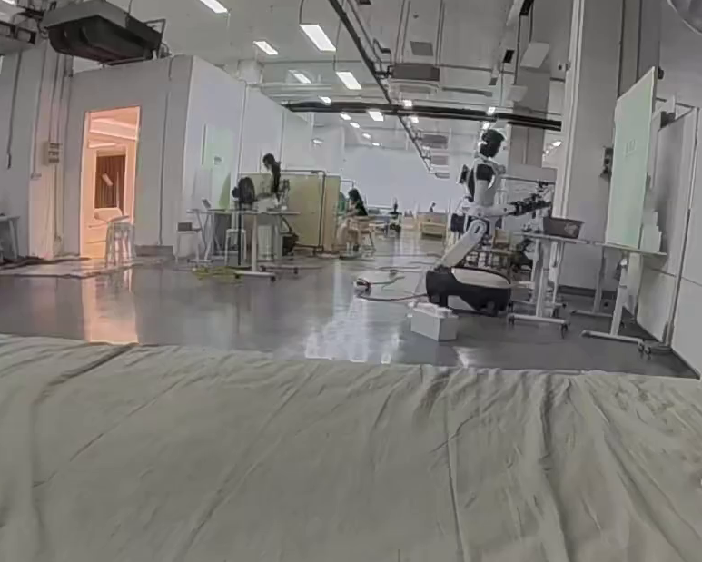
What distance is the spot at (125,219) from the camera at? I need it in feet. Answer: It's about 23.4 feet away.
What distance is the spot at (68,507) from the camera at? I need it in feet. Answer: It's about 1.5 feet away.
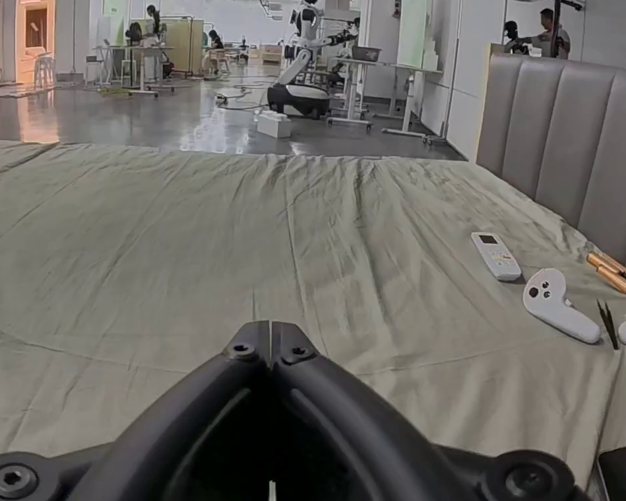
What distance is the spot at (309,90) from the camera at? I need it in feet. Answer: It's about 12.7 feet away.
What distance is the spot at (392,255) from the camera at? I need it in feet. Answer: It's about 1.9 feet away.
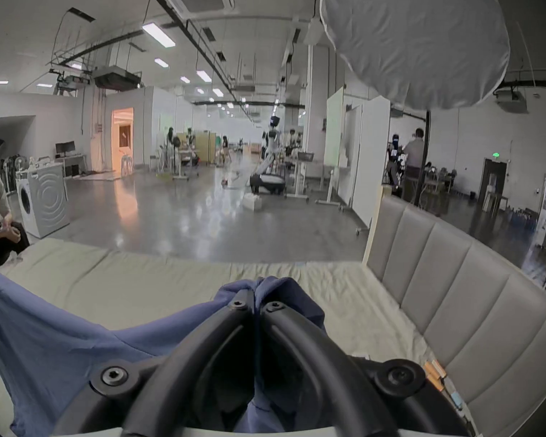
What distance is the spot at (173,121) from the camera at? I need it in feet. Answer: It's about 21.0 feet away.
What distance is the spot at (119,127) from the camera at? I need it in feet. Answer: It's about 18.0 feet away.
